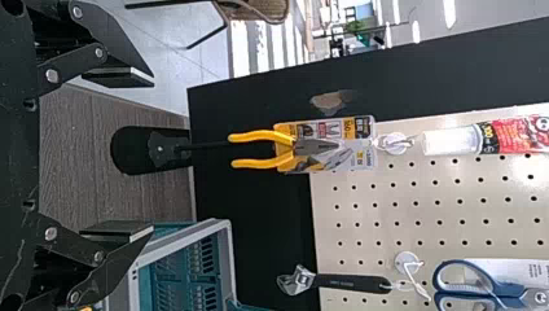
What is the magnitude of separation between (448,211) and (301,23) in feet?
15.22

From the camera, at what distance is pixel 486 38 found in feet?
1.45

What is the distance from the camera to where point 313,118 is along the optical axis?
0.52 meters

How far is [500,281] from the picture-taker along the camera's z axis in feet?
1.02

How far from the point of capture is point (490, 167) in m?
0.39

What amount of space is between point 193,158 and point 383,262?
1.366ft

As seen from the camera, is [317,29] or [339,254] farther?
[317,29]

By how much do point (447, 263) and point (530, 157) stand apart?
0.20m

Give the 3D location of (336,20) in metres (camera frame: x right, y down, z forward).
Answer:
(0.847, -1.865, 3.864)

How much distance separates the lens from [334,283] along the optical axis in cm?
36.9

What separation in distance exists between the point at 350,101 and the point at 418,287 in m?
0.31

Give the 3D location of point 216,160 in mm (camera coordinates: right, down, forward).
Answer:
(-121, 12, 588)

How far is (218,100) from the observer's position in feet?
1.94

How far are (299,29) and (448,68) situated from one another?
4509mm

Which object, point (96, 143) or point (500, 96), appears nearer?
point (96, 143)

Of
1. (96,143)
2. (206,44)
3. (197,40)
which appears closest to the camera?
(96,143)

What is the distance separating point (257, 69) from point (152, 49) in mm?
1467

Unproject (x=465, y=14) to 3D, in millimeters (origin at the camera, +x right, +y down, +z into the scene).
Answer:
(2296, -1683, 3340)

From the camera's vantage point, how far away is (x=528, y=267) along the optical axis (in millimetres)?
305

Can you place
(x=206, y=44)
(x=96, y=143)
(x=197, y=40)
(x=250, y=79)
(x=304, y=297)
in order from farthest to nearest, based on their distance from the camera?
(x=206, y=44) > (x=197, y=40) > (x=250, y=79) > (x=304, y=297) > (x=96, y=143)

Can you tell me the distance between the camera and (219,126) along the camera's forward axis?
58.7 centimetres

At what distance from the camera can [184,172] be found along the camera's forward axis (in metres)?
0.58
